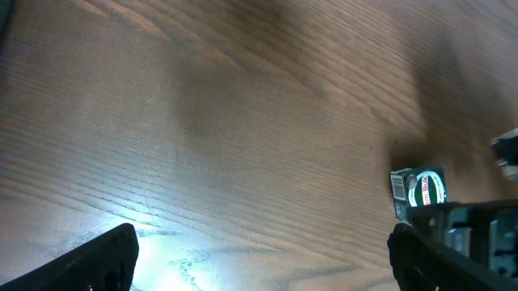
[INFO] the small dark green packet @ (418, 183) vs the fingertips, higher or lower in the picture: higher
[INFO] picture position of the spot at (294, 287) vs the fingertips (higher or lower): lower
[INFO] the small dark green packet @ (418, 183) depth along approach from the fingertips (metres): 0.189
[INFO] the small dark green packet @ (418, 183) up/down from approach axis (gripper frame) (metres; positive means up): -0.104
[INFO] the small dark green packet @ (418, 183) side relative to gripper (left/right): right
